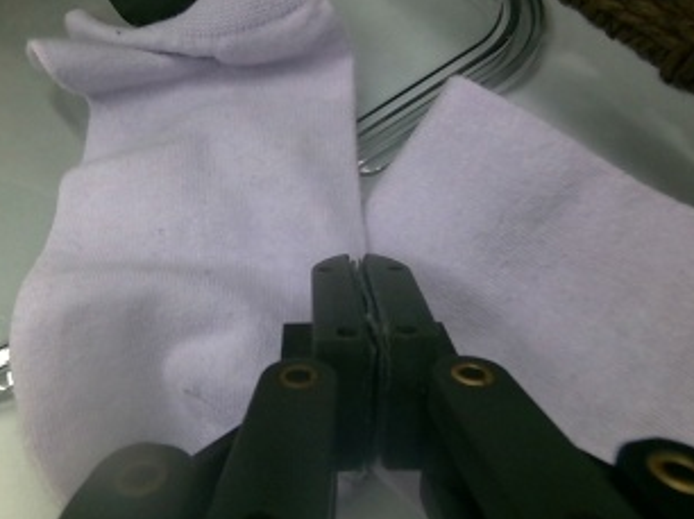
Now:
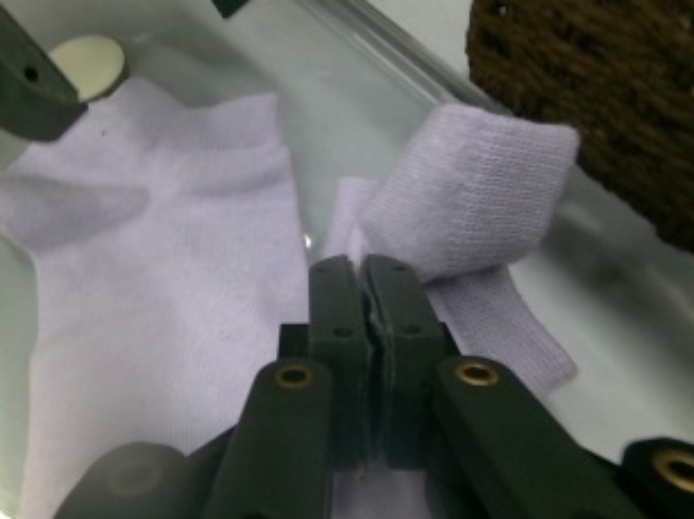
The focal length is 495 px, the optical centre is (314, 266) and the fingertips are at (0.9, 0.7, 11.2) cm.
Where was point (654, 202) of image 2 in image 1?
[657, 38]
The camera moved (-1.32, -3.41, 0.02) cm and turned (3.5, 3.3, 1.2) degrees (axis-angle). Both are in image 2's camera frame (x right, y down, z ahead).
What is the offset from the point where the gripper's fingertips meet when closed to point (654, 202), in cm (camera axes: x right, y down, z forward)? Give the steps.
Same point in image 1: (657, 38)
Lens distortion: small
With the camera's turn undone = (657, 38) rotated by (-3.5, -3.3, -1.2) degrees = (604, 75)
Parallax in y = 75 - 202 = -127 px
Pixels from centre = 75 - 266 = -191 px
Depth = (focal length * move down - pixels from centre * move ahead) / parallax = (495 * (-3.41) - (-191) * 0.02) / (-127) = (-1687.95 - (-3.82)) / (-127) = -1684.13 / (-127) = 13.3 cm
Right of the camera ≈ 9.3 cm
Down from the camera ≈ -1.7 cm
From the fingertips = (right, down, depth) - fingertips = (9.3, -1.7, 13.3) - (0.9, 0.7, 11.2) = (8.4, -2.4, 2.1) cm
Between the fingers? no
